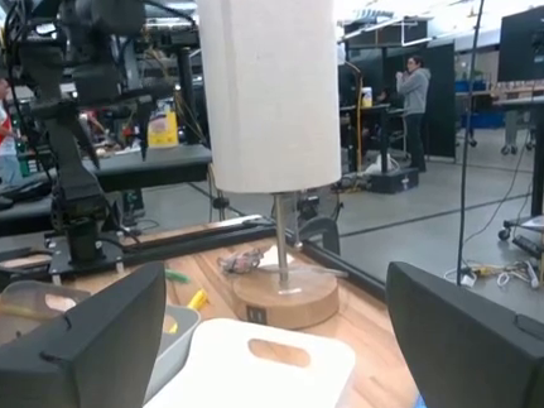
What forward distance along the gripper's axis separates the fingertips from the paper-towel roll located at (266,28) in centimetres? Leave out the unit. -> 33.0
For the hand to aim right at the paper-towel roll located at (266,28), up or down according to its camera? -> up
